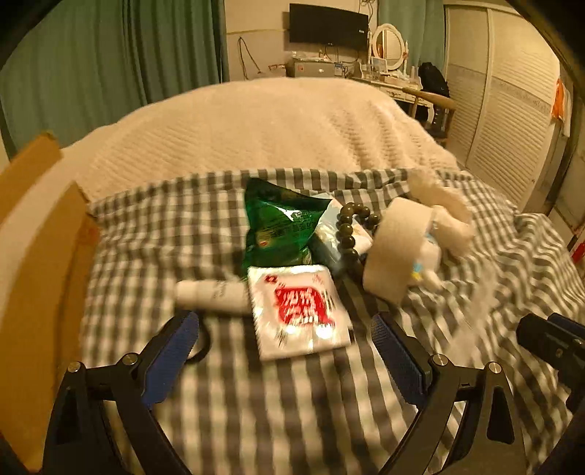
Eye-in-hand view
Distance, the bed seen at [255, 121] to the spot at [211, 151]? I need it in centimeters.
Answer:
I'd say 8.7 centimeters.
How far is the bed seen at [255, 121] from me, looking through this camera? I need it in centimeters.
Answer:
The bed seen at [255, 121] sits about 28.8 centimeters away.
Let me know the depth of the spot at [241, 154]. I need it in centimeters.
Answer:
Maybe 25.5 centimeters.
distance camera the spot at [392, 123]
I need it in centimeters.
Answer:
Roughly 31.5 centimeters.
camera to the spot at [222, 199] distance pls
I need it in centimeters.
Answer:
20.8 centimeters from the camera.
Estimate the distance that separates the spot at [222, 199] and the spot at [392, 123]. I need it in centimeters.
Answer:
Close to 32.2 centimeters.
